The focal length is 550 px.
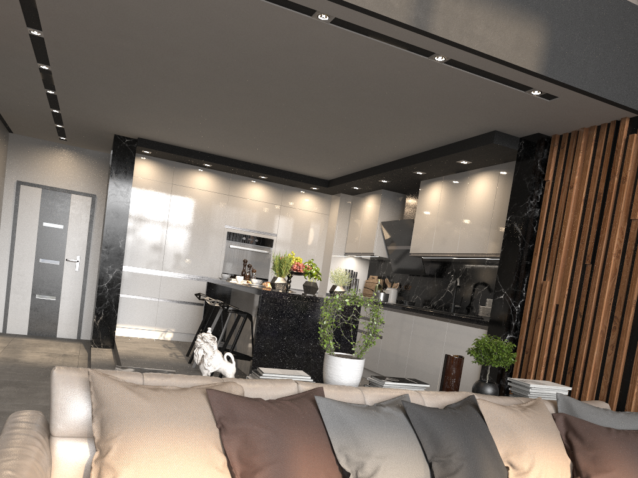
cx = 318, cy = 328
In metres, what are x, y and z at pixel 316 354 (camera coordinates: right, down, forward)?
(-0.02, 0.23, 4.59)

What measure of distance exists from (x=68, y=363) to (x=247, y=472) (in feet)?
15.7

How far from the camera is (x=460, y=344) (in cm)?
484

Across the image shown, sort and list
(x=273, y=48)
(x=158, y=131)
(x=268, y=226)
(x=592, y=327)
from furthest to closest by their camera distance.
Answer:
(x=268, y=226) > (x=158, y=131) > (x=592, y=327) > (x=273, y=48)

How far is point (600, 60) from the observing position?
3330 millimetres

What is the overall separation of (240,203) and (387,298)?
7.89 feet

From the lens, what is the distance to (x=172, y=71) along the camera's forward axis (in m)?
4.00

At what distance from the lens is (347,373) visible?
2.77 metres

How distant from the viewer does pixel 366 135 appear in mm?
4951

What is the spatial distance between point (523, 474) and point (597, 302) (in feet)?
6.00

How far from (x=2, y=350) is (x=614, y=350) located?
6141 mm

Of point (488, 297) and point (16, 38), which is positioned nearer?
point (16, 38)

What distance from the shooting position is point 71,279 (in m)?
7.62

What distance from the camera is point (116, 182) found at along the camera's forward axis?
21.1 ft

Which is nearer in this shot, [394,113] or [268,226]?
[394,113]

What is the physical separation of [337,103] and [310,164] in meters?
2.32

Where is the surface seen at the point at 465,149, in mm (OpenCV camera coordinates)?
(1239, -1505, 4605)

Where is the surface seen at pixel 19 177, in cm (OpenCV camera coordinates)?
(-398, -200, 725)

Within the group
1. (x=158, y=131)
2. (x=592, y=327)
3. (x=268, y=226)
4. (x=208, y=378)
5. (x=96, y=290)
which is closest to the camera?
(x=208, y=378)

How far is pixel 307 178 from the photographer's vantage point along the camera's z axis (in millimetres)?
7181

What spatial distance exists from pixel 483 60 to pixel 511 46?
0.54 ft

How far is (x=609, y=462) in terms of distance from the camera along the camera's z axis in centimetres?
253

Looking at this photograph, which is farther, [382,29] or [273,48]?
[273,48]
